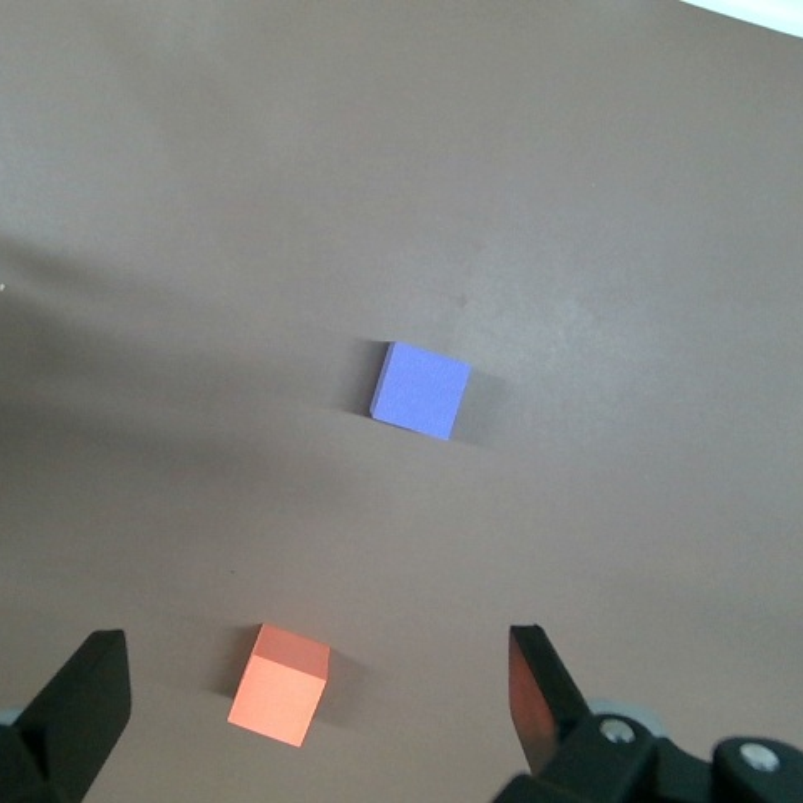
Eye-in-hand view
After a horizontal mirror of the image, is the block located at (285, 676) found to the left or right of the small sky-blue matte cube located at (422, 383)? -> Right.
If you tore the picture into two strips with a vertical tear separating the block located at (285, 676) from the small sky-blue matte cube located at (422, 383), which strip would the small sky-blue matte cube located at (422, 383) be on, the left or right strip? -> Right.
